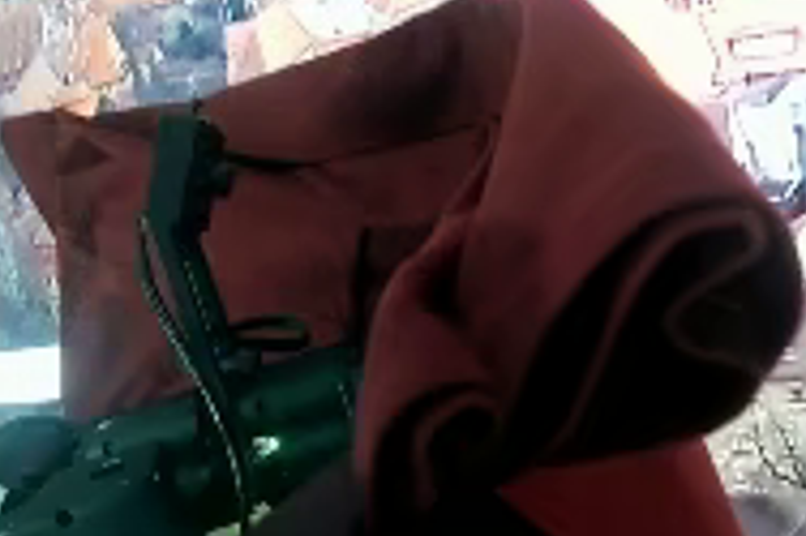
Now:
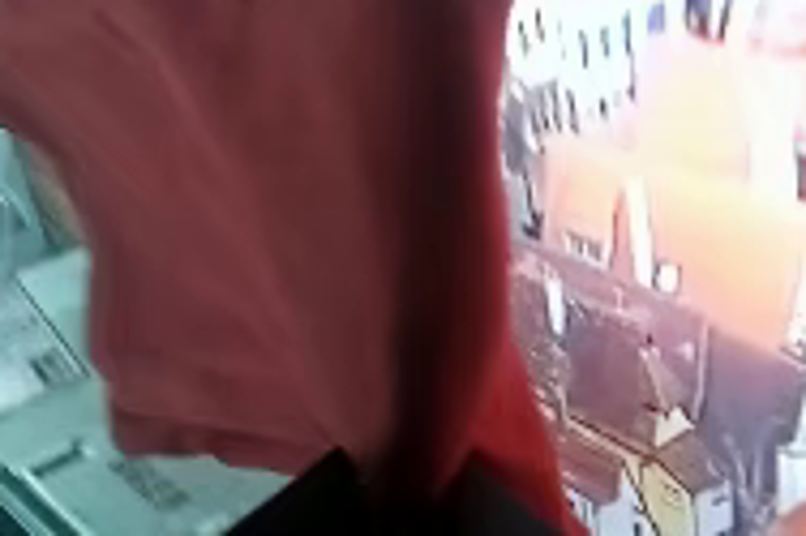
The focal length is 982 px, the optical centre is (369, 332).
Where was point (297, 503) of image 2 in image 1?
on the gripper
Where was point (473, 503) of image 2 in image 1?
on the gripper
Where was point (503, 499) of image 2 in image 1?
on the gripper
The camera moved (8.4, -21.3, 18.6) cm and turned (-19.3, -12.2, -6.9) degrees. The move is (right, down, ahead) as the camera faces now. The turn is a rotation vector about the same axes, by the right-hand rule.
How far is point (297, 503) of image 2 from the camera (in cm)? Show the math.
In image 1: it moves with the camera, so can't triangulate
Depth by eye ~ 13.4 cm
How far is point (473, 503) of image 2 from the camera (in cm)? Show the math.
In image 1: it moves with the camera, so can't triangulate
Depth by eye ~ 13.4 cm
